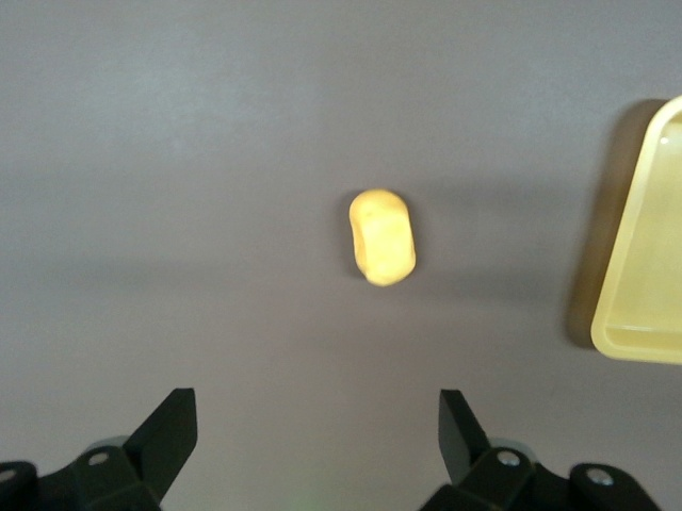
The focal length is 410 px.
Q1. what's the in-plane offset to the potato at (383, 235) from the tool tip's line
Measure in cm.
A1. 4.5 to the right, 6.5 up

